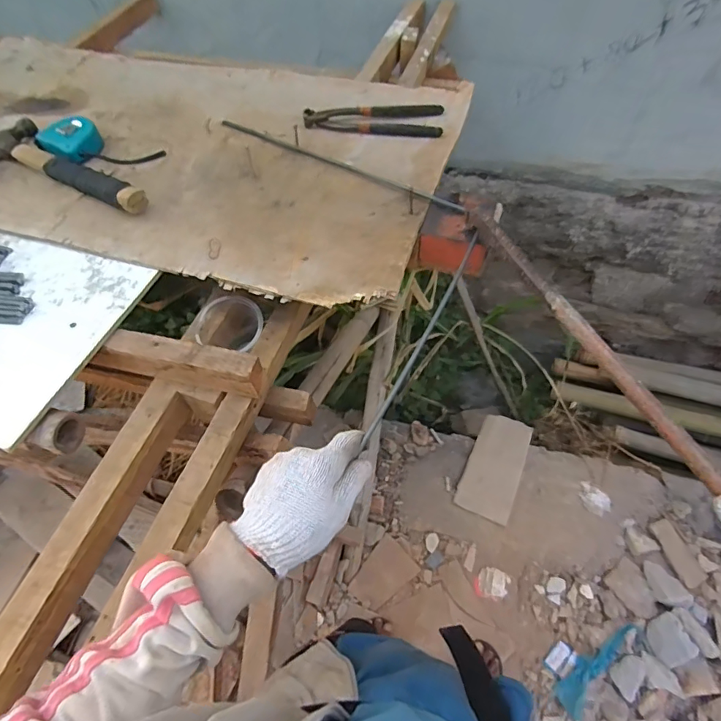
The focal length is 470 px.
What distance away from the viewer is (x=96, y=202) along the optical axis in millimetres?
697

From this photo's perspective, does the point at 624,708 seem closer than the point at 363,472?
No

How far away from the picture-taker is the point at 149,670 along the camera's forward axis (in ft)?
1.098

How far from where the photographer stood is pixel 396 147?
753mm

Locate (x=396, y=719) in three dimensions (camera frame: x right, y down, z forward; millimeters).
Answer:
(24, 241, 317)

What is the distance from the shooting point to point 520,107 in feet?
4.380

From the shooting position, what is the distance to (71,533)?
0.508 m

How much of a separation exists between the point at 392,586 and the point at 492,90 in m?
1.419

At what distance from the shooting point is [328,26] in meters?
1.305

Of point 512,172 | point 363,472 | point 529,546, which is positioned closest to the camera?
point 363,472

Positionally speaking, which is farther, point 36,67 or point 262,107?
point 36,67

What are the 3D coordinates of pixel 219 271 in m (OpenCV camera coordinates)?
(-0.188, -0.118, 0.629)

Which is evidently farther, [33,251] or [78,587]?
[33,251]

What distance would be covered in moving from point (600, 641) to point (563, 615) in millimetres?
98

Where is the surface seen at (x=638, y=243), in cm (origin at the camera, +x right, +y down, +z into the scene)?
(89.6, -37.8, 152.4)

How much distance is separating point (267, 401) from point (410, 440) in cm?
97.8

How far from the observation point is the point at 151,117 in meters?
0.824

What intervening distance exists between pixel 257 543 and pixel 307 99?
754mm

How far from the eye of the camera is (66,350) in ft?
1.877

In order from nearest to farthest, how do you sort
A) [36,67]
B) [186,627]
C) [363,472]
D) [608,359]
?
[186,627] → [363,472] → [608,359] → [36,67]

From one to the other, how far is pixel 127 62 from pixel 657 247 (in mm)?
1543

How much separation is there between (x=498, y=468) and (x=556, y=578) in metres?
0.335

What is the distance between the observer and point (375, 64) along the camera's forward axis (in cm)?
103.4
